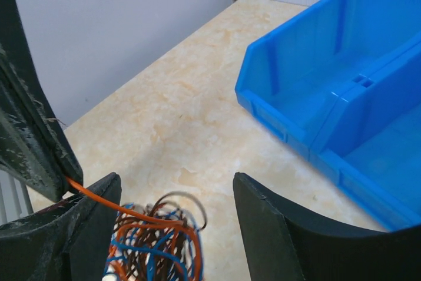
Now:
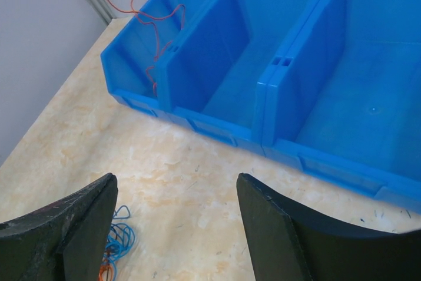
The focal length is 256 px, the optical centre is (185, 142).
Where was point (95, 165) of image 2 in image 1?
[187, 159]
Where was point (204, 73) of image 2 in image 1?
[373, 118]
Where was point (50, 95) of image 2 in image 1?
[153, 55]
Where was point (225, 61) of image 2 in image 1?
[399, 109]
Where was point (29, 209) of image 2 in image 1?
[105, 174]
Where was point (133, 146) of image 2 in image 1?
[240, 160]
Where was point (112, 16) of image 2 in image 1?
out of view
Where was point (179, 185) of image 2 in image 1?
hidden
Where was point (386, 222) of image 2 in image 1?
out of view
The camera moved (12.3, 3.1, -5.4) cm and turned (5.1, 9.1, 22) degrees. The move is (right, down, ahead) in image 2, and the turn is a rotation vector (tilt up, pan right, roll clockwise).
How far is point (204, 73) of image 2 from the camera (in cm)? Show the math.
Match in image 1: (373, 118)
Lens distortion: small
Corrected for the turn = (373, 118) rotated by (-5.1, -9.1, -22) degrees = (300, 87)
Parallax in x = 300 - 204 = 96 px
Pixels from centre = 300 - 185 = 115 px
Depth = (focal length * move right - pixels from centre * move ahead) / parallax = (256 * 12.3 - 115 * (-5.4)) / 96 = (3148.8 - (-621)) / 96 = 3769.8 / 96 = 39.3 cm
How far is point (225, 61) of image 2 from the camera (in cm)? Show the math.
Match in image 1: (399, 109)
Lens distortion: too large to triangulate
Estimated depth ≈ 41.6 cm
